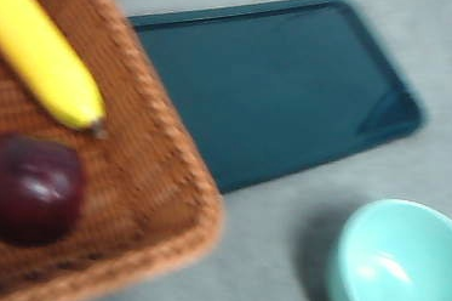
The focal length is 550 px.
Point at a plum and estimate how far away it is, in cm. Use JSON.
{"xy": [28, 187], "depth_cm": 27.8}
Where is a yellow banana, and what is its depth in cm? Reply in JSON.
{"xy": [19, 29], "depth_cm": 34.1}
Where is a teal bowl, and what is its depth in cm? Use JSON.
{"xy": [418, 284], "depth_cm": 42.8}
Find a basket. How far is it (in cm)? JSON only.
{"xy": [177, 145], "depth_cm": 33.2}
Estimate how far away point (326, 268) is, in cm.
41.2
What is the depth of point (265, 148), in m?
0.43
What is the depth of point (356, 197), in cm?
45.2
